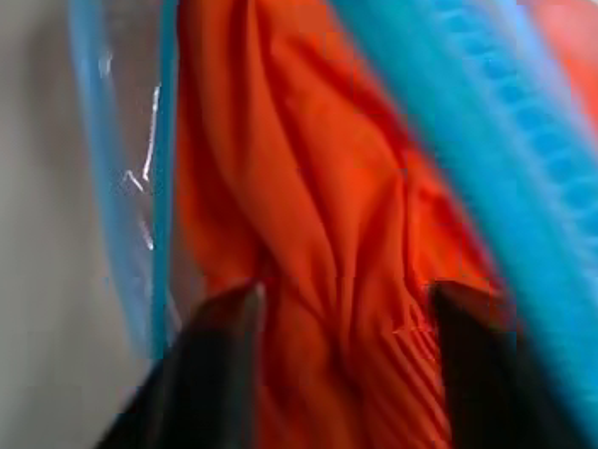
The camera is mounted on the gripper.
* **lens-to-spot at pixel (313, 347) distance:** 0.113m
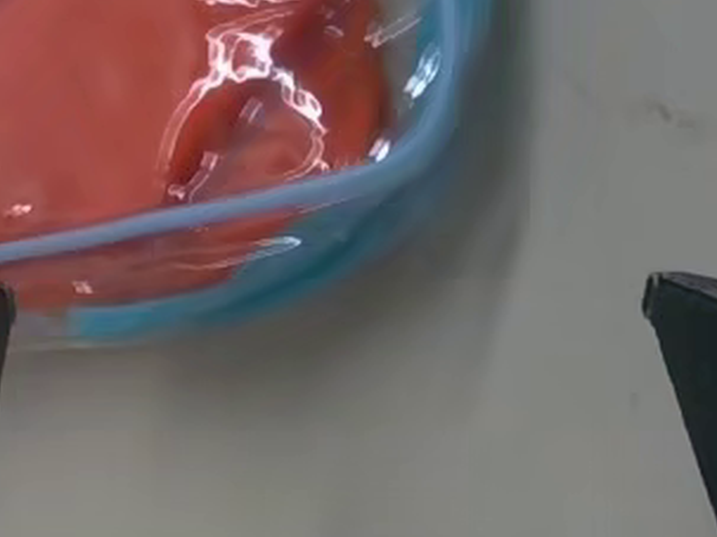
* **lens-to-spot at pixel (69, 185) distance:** 0.167m
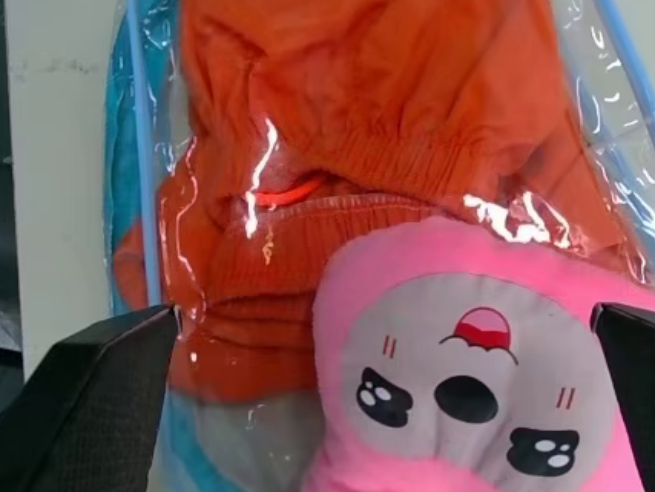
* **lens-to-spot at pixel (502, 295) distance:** 0.136m
